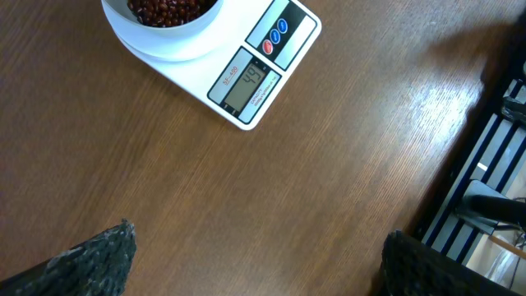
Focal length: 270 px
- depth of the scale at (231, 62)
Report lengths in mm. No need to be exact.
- 288 millimeters
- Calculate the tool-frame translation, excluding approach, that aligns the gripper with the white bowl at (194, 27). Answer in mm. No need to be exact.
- 62 millimeters to the left, then 65 millimeters up
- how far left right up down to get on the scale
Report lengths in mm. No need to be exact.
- 35 millimeters to the left, then 29 millimeters up
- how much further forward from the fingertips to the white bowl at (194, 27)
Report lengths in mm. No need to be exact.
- 194 millimeters
